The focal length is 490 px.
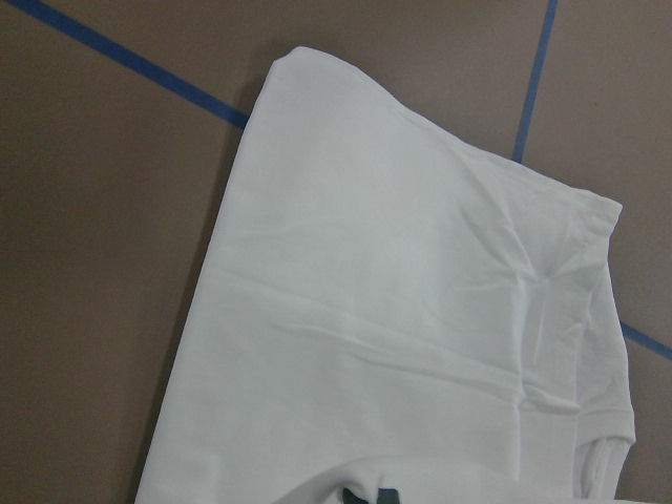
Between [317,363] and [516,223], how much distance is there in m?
0.193

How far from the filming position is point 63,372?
0.806 feet

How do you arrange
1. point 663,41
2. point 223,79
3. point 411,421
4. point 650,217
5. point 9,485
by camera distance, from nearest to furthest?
point 9,485
point 223,79
point 411,421
point 650,217
point 663,41

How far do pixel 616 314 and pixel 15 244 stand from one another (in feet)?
1.455

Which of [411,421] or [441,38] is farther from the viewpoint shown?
[441,38]

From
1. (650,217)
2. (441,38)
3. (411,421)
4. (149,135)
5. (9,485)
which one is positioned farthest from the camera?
(650,217)

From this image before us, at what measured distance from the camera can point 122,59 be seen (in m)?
0.278

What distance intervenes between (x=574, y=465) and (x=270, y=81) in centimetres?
36.4

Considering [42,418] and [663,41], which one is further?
[663,41]

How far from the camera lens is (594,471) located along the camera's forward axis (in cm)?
38.8

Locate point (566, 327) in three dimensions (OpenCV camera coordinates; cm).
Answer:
(18.4, 5.8, 39.2)

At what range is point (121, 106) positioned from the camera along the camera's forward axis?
275mm

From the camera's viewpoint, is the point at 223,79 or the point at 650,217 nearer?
the point at 223,79

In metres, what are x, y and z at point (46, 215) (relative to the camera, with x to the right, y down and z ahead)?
(-0.150, -0.020, 0.252)

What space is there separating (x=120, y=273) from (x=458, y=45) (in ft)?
0.997

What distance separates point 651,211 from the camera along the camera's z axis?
461mm

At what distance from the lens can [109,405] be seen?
25.2 centimetres

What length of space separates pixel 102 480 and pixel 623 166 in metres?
0.480

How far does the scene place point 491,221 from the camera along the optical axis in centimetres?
36.6

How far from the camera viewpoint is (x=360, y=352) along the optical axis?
12.19 inches

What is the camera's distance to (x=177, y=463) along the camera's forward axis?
0.852 feet

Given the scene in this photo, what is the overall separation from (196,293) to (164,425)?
0.237 ft

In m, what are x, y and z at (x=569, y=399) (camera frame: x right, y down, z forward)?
(0.184, 0.114, 0.386)
